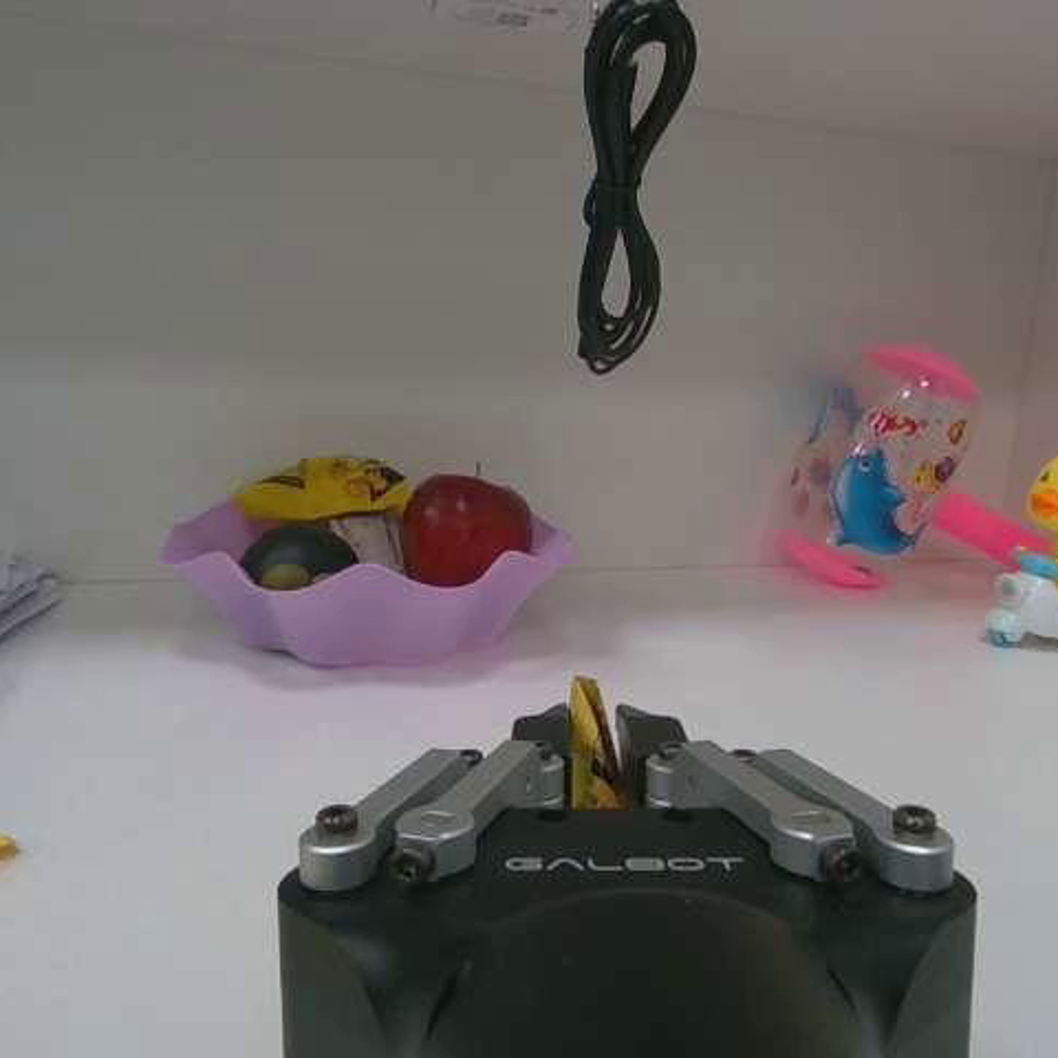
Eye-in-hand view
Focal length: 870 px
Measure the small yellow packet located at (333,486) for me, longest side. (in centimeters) approximately 9 cm
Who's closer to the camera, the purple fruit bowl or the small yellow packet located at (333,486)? the purple fruit bowl
